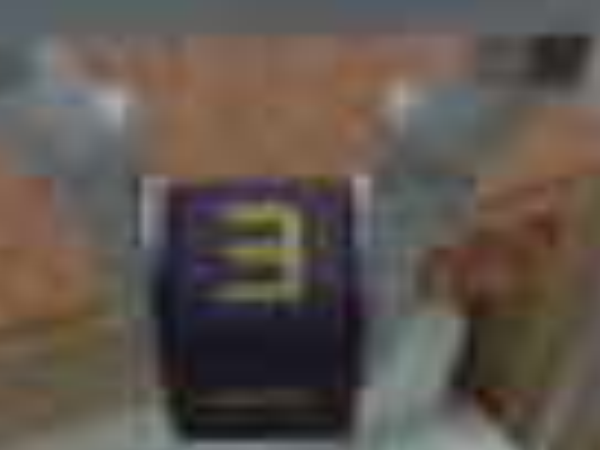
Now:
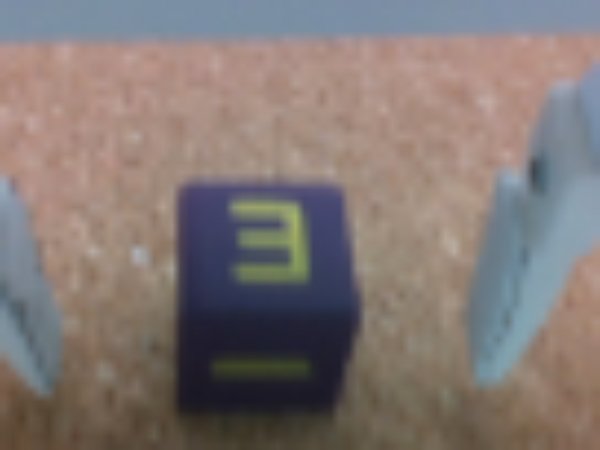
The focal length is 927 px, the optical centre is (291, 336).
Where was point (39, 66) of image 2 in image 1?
out of view
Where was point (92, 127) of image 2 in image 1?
out of view
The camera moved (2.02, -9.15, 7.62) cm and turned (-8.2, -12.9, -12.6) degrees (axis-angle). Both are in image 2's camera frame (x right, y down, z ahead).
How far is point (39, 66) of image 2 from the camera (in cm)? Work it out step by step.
Match in image 1: out of view, so can't triangulate
Depth ~ 26.4 cm
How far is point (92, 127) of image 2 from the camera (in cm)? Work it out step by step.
Match in image 1: out of view, so can't triangulate
Depth ~ 25.1 cm
